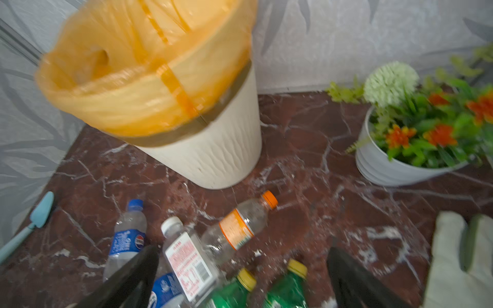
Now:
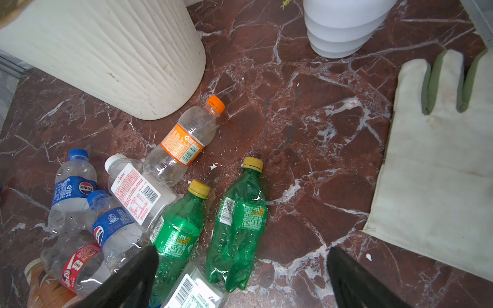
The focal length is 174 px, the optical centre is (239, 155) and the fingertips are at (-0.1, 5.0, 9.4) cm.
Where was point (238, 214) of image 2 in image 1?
out of view
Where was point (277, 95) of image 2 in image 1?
[323, 202]
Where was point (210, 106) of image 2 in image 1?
[265, 200]
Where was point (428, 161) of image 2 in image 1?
out of view
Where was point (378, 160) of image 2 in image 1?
[416, 300]
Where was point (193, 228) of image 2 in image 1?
out of view
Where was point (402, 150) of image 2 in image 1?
[441, 299]
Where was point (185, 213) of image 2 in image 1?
[233, 302]
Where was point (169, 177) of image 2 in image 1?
[221, 258]
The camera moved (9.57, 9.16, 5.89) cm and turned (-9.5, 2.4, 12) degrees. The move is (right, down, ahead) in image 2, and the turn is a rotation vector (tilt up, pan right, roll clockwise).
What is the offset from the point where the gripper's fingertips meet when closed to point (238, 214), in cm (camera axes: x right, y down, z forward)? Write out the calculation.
Match in image 1: out of view, so can't triangulate
Estimated depth ≈ 23.1 cm
Right of the camera ≈ -0.2 cm
Down from the camera ≈ 7.3 cm
From the fingertips = (right, down, depth) - fingertips = (-0.2, 7.3, 23.1) - (-0.1, 5.0, 9.4) = (-0.1, 2.3, 13.7) cm
Would the fingertips close on that exact spot? no
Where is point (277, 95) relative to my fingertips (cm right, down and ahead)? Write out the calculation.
Match in image 1: (323, 202)
Lens distortion: small, but non-square pixels can throw off triangulation
Estimated depth ≈ 30.2 cm
Right of the camera ≈ 6.5 cm
Down from the camera ≈ -9.7 cm
From the fingertips = (right, down, depth) - fingertips = (6.5, -9.7, 30.2) - (-0.1, 5.0, 9.4) = (6.6, -14.7, 20.8) cm
Would the fingertips close on that exact spot? no
